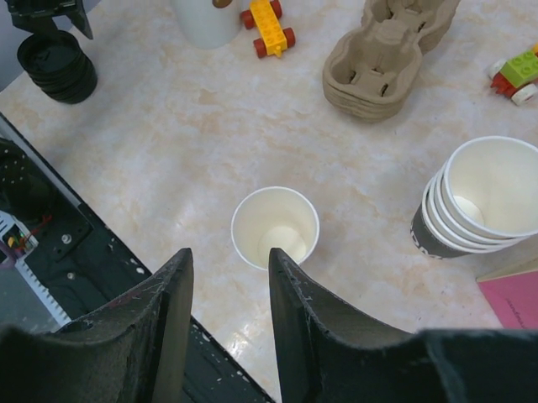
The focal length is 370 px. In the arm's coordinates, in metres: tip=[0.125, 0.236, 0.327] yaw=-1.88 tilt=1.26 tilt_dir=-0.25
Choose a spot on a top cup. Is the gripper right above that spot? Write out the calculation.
Top cup: at (503, 189)
Going straight down, the gripper lands at: (282, 318)
Offset right in the picture: about 0.222 m
Offset up in the picture: about 0.104 m
Picture right, in the arm's axes = (cos(yaw), sin(yaw)) = (cos(-1.88), sin(-1.88)) = (-0.304, -0.953)
Picture up, in the arm's axes = (-sin(yaw), cos(yaw)) = (0.953, -0.304)
Move = offset right * picture right + offset up * picture up = 0.222 * (-0.304, -0.953) + 0.104 * (0.953, -0.304) = (0.032, -0.243) m
Target = tip + move = (0.125, 0.236) + (0.032, -0.243) = (0.157, -0.007) m
Length of the move = sqrt(0.032^2 + (-0.243)^2) = 0.245 m
Lined up (within 0.02 m)? 0.245 >= 0.02, so no
